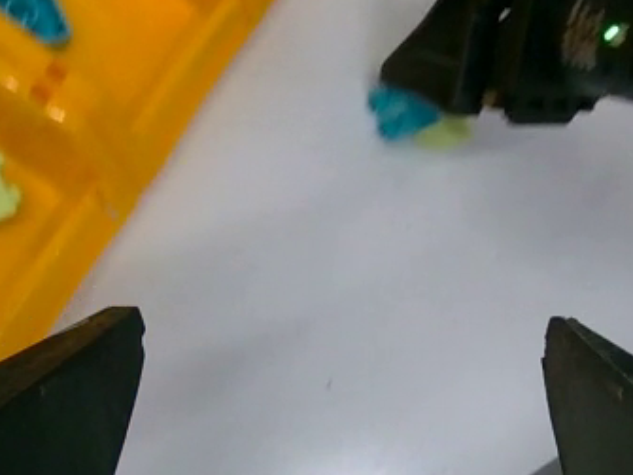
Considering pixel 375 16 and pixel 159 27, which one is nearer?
pixel 159 27

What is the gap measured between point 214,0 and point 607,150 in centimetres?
31.6

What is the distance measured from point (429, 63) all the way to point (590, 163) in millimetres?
207

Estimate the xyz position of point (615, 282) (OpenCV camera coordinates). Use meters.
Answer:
(0.217, 0.033, 0.524)

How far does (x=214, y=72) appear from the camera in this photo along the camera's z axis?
14.27 inches

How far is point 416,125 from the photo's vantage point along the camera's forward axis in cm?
43.8

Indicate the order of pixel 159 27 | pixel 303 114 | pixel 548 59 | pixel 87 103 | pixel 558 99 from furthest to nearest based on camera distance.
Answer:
pixel 303 114
pixel 159 27
pixel 558 99
pixel 548 59
pixel 87 103

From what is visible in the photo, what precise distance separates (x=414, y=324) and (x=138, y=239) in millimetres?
168

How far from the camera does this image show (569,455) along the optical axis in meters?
0.126

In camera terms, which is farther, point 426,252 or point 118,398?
point 426,252

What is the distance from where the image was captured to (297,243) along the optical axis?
40.6 centimetres

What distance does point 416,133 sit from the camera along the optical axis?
1.481 feet

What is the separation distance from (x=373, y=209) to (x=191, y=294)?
0.393 ft

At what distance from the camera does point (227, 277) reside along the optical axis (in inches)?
15.13

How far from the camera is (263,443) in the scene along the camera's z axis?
1.252ft

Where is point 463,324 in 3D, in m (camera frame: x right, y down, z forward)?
(0.091, 0.054, 0.453)

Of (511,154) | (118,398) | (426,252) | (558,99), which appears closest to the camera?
(118,398)

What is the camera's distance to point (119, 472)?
1.138ft

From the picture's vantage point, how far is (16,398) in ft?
0.331

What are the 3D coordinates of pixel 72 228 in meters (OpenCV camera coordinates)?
(-0.098, -0.004, 0.309)

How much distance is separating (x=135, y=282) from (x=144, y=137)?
75mm

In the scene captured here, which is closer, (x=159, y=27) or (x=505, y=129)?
(x=159, y=27)

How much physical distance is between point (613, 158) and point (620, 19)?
0.261 metres
